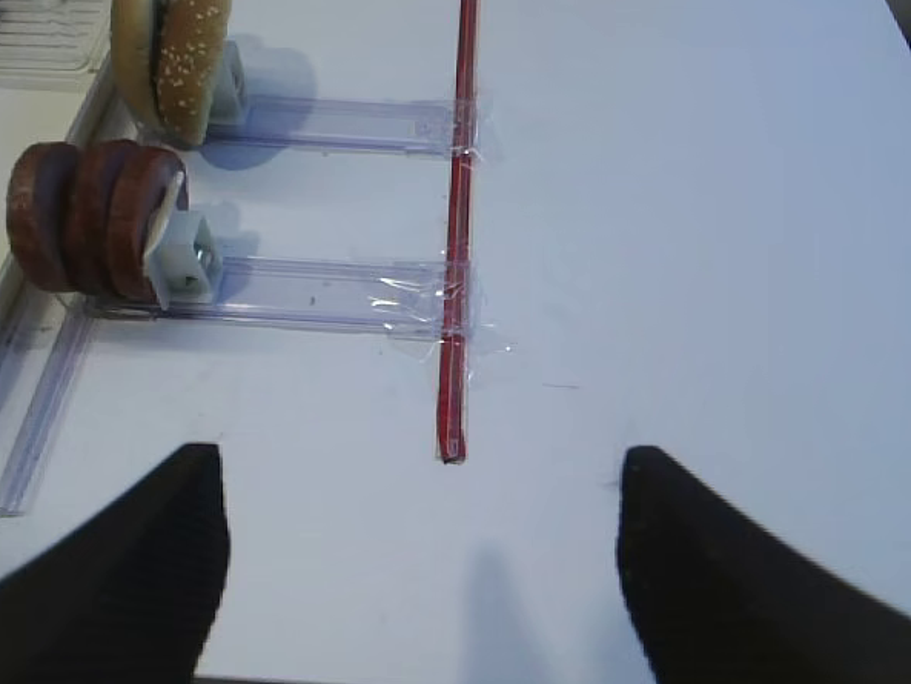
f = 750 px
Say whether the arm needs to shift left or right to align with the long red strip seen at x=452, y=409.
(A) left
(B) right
B

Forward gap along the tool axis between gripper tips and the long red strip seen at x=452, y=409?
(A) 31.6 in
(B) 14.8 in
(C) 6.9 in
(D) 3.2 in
C

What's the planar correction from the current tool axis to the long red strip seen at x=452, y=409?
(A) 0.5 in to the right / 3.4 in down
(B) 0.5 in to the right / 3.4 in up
A

